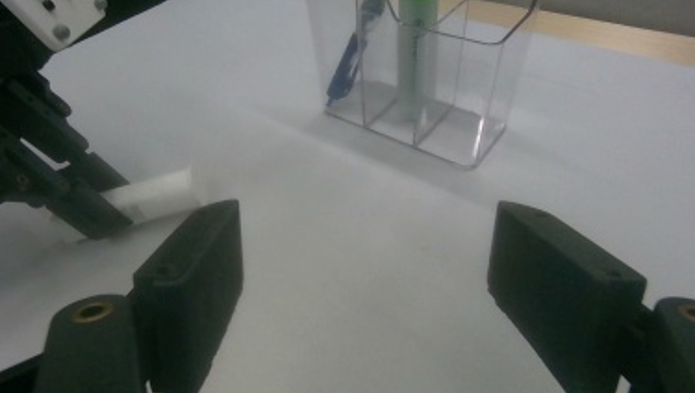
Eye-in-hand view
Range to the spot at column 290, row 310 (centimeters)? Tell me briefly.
Estimated at 20.5cm.

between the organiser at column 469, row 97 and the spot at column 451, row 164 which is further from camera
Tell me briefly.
The spot at column 451, row 164 is further away.

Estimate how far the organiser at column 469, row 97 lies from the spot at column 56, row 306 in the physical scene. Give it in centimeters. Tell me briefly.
Around 25.8cm.

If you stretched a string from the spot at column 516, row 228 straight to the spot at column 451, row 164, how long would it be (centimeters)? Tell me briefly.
Straight line: 18.2cm.

